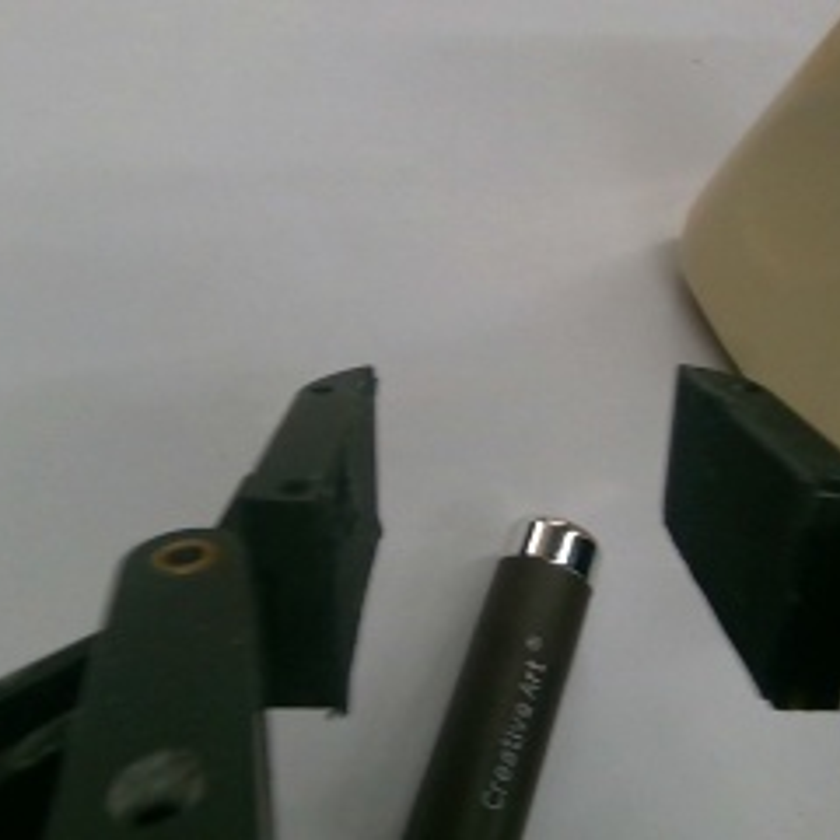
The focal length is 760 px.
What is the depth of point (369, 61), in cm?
22.3
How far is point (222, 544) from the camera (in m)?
0.07
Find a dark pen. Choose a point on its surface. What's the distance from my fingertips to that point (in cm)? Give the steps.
Where the fingertips would meet: pixel (517, 463), depth ≈ 11.2 cm
Dark pen: pixel (498, 719), depth ≈ 12.7 cm
Forward = object depth − fingertip depth = 12.7 − 11.2 = 1.5 cm
Right of the fingertips ≈ -0.2 cm
Down from the fingertips ≈ 4.4 cm
Distance = √(forward² + right² + down²) = √(1.5² + (-0.2)² + 4.4²) = 4.7 cm
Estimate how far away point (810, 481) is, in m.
0.08
